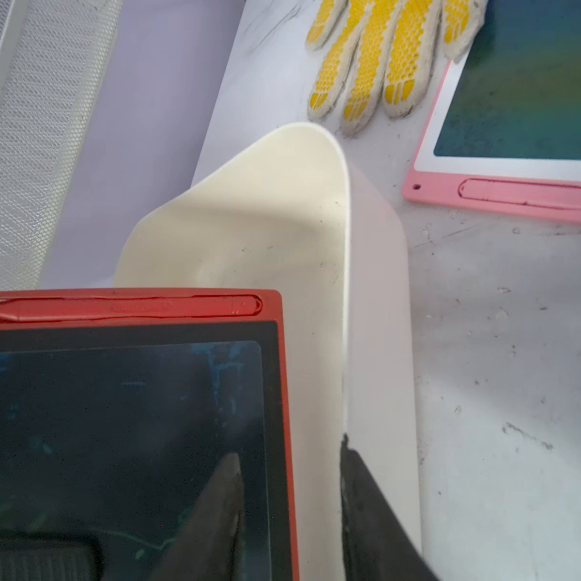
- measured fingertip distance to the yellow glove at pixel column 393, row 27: 0.258 m
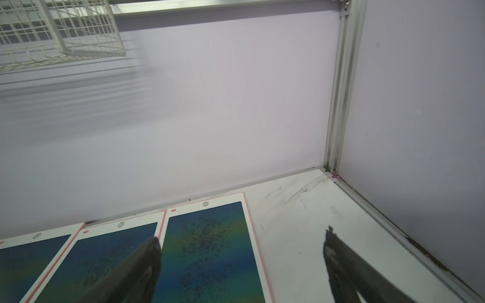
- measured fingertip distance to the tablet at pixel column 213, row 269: 0.241 m
